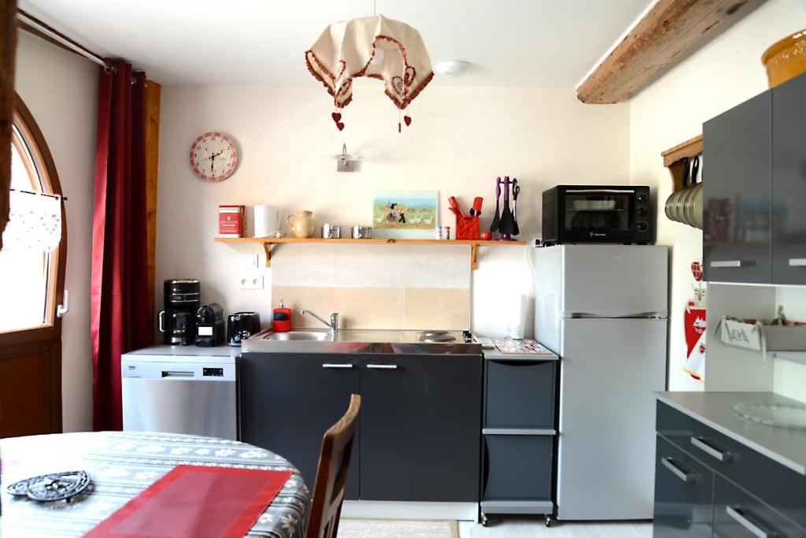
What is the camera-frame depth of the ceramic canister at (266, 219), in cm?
314.8
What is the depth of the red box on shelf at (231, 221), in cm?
315.8
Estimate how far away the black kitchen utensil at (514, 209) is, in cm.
321.5
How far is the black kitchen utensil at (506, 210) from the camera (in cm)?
315.6
